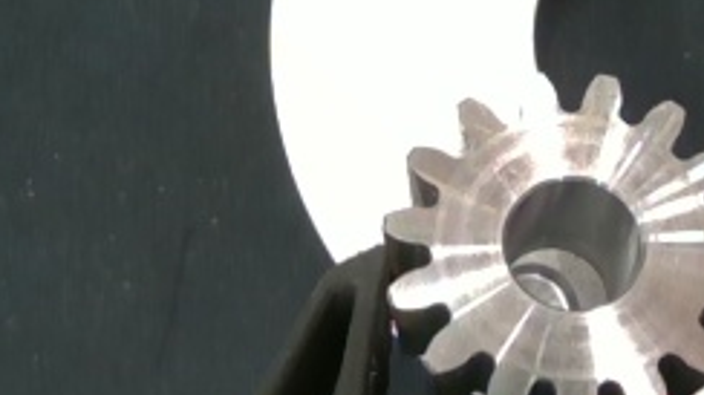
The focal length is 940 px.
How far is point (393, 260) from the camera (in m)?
0.110
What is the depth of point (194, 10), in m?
0.161
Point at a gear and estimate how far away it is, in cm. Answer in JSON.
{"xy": [566, 243], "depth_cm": 12.1}
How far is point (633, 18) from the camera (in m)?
0.161
